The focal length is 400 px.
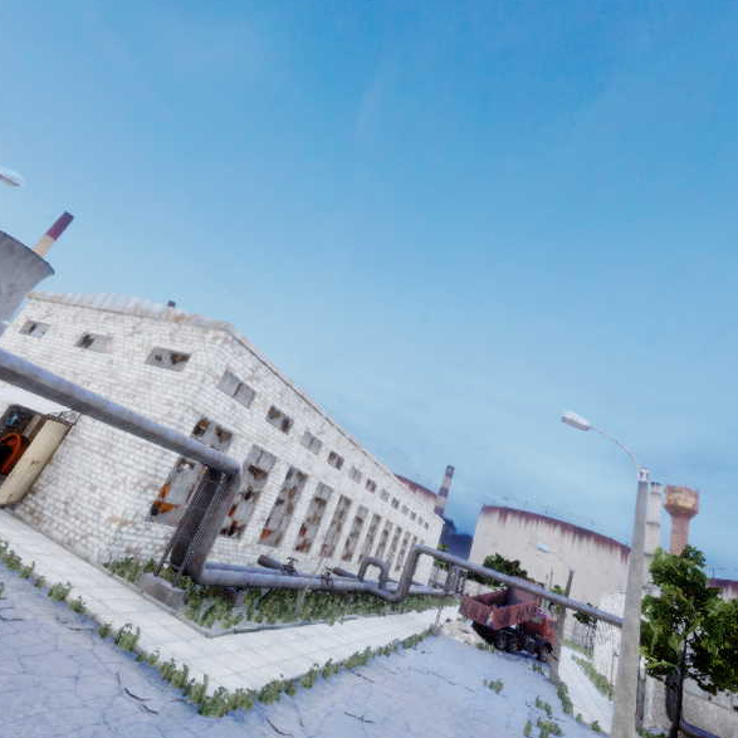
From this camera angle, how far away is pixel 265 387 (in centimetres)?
2359

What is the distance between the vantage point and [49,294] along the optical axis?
2725 centimetres

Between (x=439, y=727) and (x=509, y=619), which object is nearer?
(x=439, y=727)

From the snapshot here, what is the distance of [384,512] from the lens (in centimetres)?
4458

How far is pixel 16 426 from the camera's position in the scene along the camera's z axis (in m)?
28.7

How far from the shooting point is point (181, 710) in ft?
28.3

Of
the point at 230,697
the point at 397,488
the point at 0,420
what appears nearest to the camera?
the point at 230,697

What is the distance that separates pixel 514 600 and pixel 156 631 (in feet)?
115

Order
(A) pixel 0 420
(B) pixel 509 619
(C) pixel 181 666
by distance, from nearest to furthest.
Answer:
1. (C) pixel 181 666
2. (A) pixel 0 420
3. (B) pixel 509 619

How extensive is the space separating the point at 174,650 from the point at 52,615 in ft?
10.6

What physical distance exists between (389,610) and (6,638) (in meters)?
28.4

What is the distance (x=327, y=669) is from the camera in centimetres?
1351

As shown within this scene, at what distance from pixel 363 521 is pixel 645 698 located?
24057 mm

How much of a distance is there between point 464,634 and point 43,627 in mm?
29562

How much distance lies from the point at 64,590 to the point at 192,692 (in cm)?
539

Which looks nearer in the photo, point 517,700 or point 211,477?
point 211,477

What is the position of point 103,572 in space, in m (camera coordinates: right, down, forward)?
(-9.97, 7.69, 15.35)

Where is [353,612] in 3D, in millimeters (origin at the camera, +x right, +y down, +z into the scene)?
(-933, 15186, 25148)

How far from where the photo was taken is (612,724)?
9.71 m

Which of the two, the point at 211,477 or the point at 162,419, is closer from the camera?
the point at 211,477

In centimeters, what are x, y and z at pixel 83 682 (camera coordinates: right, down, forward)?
(-581, 640, 835)

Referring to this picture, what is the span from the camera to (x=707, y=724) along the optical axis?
936 inches

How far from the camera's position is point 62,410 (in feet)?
65.7
